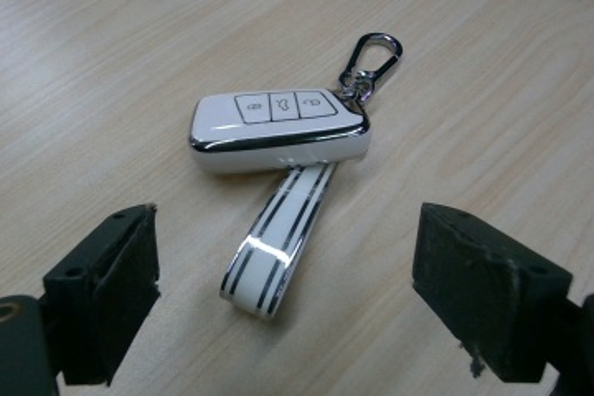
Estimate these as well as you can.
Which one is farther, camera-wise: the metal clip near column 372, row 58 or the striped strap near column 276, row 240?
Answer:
The metal clip.
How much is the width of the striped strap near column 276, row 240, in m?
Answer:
0.018 m.
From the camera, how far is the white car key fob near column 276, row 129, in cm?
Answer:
12.5 cm.
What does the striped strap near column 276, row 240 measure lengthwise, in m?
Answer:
0.053 m.
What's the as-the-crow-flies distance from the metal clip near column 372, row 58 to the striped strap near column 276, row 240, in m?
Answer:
0.110 m.
